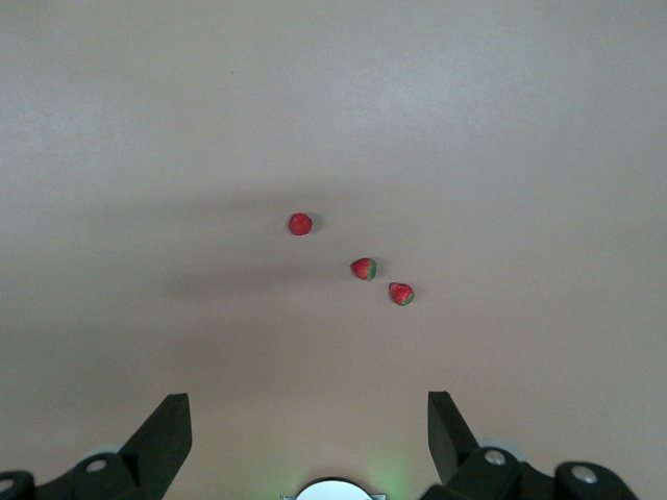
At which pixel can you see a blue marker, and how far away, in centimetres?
Blue marker not found

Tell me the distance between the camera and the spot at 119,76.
53.8 cm

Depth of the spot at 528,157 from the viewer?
54.8 cm

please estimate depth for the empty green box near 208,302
Not in the image

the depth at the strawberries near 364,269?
58.0 cm

